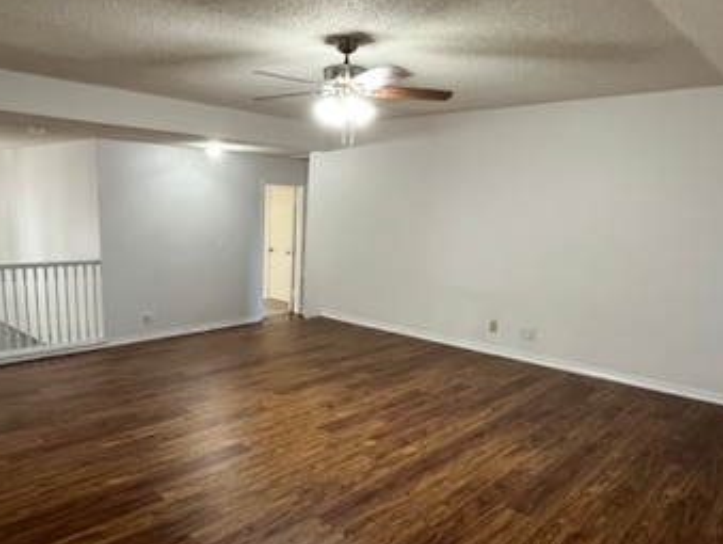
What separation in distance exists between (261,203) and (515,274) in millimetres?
3572

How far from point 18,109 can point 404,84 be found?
313cm

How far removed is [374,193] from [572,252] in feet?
8.28

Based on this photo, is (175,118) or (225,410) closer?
(225,410)

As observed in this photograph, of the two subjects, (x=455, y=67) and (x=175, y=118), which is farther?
(x=175, y=118)

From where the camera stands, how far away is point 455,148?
6259 mm

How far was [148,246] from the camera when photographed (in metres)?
6.31

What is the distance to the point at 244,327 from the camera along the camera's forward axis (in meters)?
6.98

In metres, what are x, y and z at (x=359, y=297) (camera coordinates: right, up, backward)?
(-0.08, -0.39, -7.27)

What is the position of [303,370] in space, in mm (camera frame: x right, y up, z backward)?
(-608, -1001, -5225)

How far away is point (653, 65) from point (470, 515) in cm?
323

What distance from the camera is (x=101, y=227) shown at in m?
5.87

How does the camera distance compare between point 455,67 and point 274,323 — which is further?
point 274,323

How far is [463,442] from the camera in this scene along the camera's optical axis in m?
3.77

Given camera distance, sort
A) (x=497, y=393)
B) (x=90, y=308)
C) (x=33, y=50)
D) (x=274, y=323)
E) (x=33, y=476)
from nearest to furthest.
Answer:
(x=33, y=476), (x=33, y=50), (x=497, y=393), (x=90, y=308), (x=274, y=323)

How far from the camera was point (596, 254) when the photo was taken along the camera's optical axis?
17.8ft

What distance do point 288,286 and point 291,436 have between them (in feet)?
17.8

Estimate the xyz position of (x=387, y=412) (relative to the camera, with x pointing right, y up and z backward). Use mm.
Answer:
(176, -1145, -4227)

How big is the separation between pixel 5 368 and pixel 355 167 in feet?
15.2

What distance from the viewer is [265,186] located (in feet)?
24.7

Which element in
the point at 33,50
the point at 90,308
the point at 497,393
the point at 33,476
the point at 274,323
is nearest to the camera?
the point at 33,476

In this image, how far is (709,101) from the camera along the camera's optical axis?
190 inches

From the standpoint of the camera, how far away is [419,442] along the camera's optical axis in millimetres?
3719
